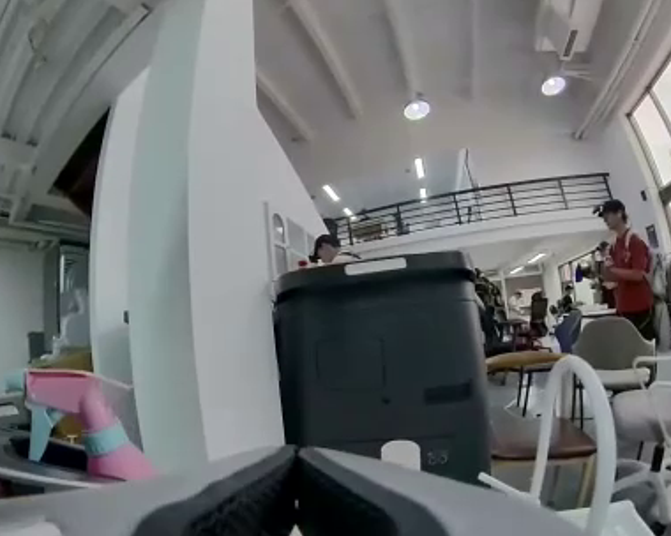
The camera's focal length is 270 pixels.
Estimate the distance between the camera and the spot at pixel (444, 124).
5.52 metres from the camera.

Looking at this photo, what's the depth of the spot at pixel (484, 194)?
Approximately 5.50 metres.

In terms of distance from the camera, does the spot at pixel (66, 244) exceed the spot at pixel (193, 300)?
yes

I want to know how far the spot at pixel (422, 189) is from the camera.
The spot at pixel (422, 189) sits about 6.08 metres away.

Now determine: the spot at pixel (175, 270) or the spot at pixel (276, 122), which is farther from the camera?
Probably the spot at pixel (276, 122).

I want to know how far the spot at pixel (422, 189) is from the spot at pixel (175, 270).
Looks like 6.36 metres.

